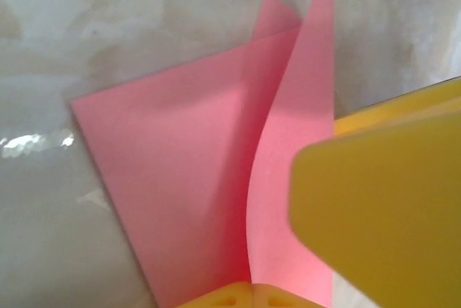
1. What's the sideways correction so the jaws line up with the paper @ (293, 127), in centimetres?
1.2 centimetres right to line up with the paper @ (293, 127).
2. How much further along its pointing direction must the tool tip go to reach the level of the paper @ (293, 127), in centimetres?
Close to 3.4 centimetres.
